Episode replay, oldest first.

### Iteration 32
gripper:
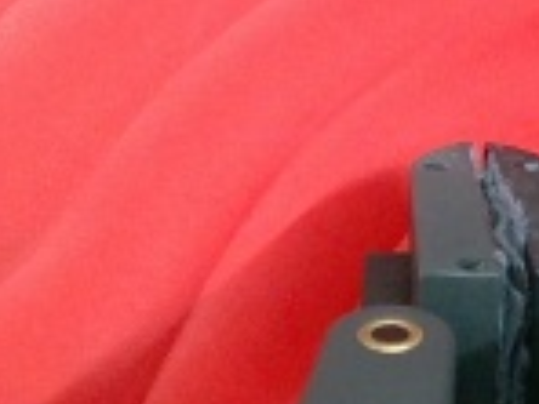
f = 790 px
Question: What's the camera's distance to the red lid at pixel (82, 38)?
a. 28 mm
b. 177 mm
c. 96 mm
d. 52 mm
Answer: c.


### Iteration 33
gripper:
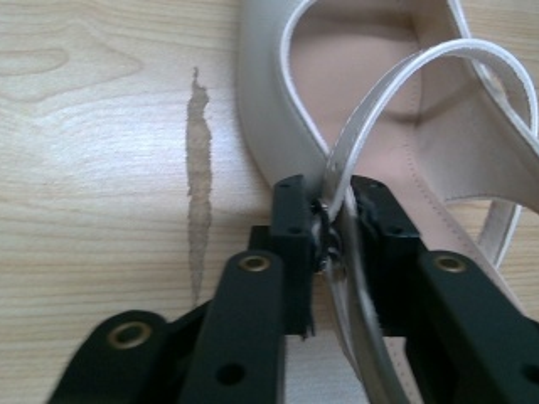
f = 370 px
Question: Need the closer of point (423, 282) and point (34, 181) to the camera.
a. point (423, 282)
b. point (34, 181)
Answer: a.

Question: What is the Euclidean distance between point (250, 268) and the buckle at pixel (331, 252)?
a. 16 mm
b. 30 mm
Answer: b.

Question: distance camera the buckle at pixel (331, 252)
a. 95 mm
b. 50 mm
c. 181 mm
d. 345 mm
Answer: a.


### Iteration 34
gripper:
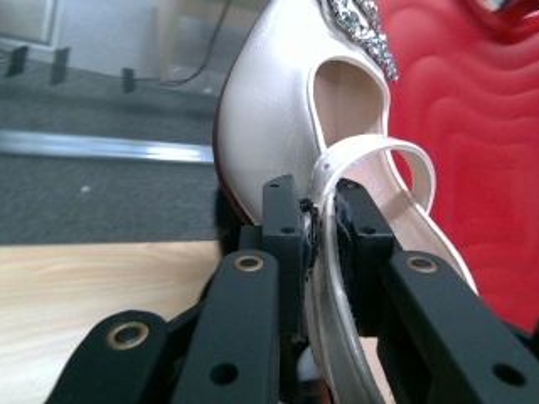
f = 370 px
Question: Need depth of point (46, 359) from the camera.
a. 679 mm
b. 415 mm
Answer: b.

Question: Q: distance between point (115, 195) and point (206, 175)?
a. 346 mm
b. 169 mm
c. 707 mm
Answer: a.

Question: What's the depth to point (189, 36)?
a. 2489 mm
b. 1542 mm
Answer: b.

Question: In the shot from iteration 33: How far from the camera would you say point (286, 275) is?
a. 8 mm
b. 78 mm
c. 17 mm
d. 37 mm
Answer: b.

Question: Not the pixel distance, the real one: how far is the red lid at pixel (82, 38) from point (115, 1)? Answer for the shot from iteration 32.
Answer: 6 mm

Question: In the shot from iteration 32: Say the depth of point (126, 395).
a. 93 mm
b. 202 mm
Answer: a.

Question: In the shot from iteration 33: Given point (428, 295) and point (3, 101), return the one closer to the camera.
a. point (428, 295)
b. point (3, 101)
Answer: a.

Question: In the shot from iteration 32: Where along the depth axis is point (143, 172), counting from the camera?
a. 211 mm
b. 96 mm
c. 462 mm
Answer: b.

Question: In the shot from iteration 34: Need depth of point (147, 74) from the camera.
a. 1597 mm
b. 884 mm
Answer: a.

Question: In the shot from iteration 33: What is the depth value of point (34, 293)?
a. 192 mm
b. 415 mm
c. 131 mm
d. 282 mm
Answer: c.

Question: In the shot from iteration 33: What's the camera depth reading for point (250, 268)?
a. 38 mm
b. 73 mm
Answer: b.

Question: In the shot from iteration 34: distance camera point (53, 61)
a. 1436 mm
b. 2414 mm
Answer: a.

